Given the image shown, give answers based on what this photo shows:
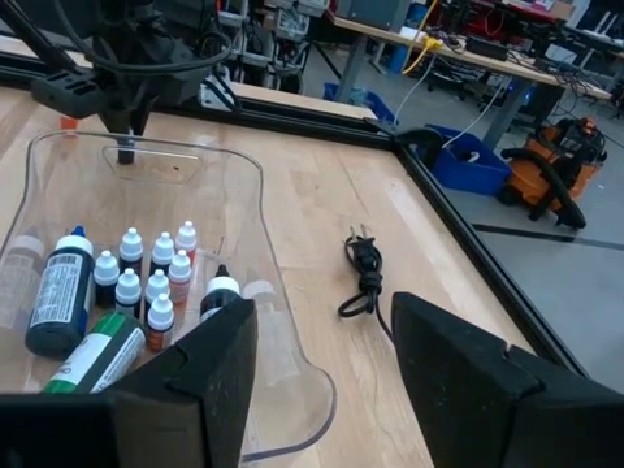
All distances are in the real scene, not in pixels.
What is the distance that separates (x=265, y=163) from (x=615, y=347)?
2.025 metres

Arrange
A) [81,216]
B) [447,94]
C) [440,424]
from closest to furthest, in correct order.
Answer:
[440,424], [81,216], [447,94]

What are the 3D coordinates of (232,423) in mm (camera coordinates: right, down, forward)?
(-15, 35, 76)

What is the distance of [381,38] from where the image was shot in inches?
84.61

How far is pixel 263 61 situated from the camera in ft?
6.932

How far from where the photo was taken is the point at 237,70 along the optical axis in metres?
2.128

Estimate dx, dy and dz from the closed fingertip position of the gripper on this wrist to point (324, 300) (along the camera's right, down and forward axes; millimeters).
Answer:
(7, 42, 281)

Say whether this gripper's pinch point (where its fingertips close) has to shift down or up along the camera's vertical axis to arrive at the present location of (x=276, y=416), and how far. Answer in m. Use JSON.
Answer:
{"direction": "down", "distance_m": 0.105}

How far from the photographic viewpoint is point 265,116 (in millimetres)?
642

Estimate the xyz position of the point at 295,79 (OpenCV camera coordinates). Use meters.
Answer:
(-0.091, -0.824, 2.258)

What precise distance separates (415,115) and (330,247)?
10.391 feet

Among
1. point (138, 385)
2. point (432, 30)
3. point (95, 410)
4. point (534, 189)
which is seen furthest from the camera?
point (534, 189)

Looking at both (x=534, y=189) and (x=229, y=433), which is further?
(x=534, y=189)

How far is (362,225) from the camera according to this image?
1.677 feet

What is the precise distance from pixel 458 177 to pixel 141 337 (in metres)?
2.644

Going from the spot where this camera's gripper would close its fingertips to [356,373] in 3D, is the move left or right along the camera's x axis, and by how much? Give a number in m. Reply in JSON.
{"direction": "right", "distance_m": 0.032}

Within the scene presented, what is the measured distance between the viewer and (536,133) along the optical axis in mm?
2780

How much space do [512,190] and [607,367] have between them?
52.04 inches

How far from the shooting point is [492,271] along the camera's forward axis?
0.495 metres

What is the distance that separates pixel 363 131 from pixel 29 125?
1.571 feet

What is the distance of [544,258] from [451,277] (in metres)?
2.186

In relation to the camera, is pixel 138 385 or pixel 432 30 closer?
pixel 138 385

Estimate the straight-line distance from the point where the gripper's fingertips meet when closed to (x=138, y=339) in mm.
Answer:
206

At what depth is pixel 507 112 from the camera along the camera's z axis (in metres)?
3.017

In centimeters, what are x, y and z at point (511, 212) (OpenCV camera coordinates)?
(124.9, -13.4, 272.6)

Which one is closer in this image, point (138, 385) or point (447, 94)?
point (138, 385)

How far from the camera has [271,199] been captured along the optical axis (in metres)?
0.496
